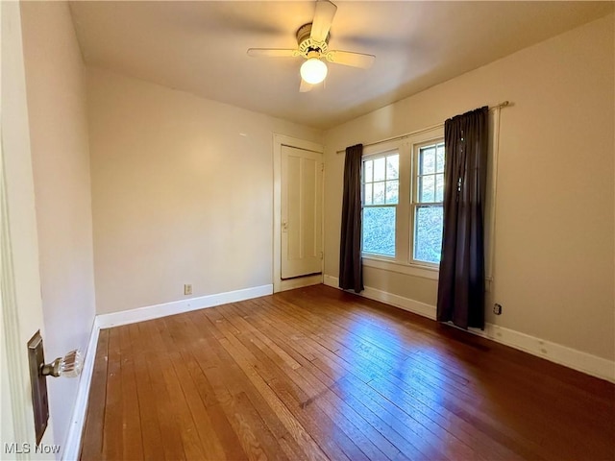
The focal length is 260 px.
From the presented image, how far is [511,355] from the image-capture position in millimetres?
2180

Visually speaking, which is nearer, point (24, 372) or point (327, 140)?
point (24, 372)

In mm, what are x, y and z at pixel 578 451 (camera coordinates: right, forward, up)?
(1352, 1306, -1107)

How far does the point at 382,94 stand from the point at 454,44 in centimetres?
94

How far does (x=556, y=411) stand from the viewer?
1.56 m

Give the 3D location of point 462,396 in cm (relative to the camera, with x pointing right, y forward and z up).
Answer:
(100, 169, -107)

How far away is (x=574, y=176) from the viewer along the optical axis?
6.56ft

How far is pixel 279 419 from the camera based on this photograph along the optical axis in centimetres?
149

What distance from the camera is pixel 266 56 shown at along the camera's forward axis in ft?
6.59

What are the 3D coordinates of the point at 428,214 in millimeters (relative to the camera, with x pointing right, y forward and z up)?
(1379, 2988, 181)

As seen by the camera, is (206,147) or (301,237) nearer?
(206,147)

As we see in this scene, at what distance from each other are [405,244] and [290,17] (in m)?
2.52

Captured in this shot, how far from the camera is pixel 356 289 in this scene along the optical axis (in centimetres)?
374

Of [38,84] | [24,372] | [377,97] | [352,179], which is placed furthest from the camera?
[352,179]

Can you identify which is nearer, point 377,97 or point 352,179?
point 377,97

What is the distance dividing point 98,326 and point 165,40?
268 centimetres

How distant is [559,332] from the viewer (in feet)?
6.83

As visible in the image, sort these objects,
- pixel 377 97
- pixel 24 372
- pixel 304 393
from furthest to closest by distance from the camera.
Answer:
pixel 377 97 → pixel 304 393 → pixel 24 372

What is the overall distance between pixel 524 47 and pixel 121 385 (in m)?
4.04

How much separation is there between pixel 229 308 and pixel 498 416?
8.81ft

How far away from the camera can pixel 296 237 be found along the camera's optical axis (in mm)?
4141

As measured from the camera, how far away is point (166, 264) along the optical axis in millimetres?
2969

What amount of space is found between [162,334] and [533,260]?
3406 millimetres
